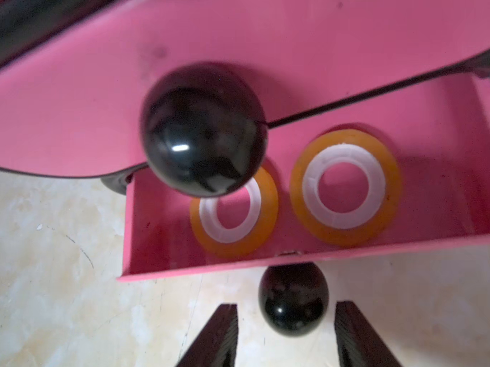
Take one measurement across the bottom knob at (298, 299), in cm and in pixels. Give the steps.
Actual size ~ 3.2 cm
Edge pixels: (259, 304), (328, 296)
Size in pixels = sqrt((328 - 259)**2 + (304 - 296)**2) = 69 px
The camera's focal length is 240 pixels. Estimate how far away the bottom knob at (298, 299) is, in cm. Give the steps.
Distance from the camera = focal length * actual size / size in pixels = 240 * 3.2 / 69 = 11.1 cm
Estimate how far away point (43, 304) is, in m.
0.206
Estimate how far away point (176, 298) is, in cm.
16.8
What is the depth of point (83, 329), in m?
0.186
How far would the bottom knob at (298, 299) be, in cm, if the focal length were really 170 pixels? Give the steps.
Distance from the camera = focal length * actual size / size in pixels = 170 * 3.2 / 69 = 7.9 cm
